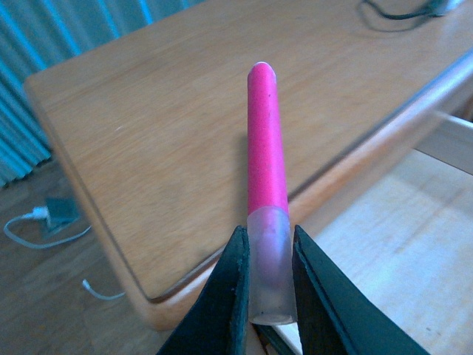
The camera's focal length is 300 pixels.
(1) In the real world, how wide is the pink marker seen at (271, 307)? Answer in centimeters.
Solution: about 1.5 cm
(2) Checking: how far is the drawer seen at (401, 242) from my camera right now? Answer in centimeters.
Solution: about 34.5 cm
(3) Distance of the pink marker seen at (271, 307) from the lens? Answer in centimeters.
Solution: about 8.8 cm
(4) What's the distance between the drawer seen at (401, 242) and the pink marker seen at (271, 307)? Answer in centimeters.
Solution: about 31.7 cm
